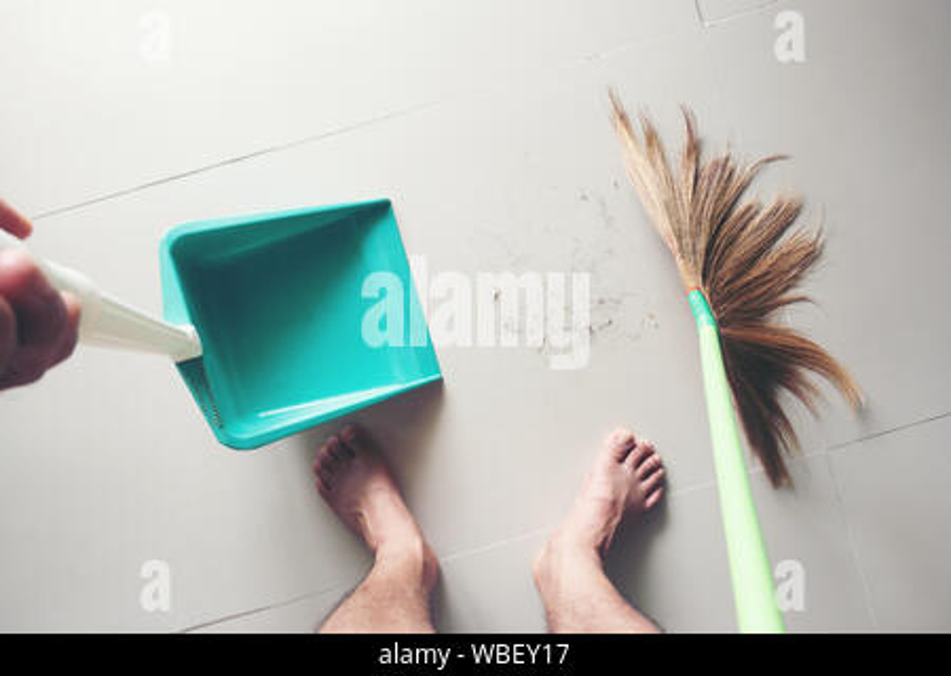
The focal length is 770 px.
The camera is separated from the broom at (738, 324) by 33.2 inches.
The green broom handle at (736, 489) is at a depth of 26.9 inches.
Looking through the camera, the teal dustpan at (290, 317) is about 33.1 inches away.
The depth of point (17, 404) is 35.3 inches.
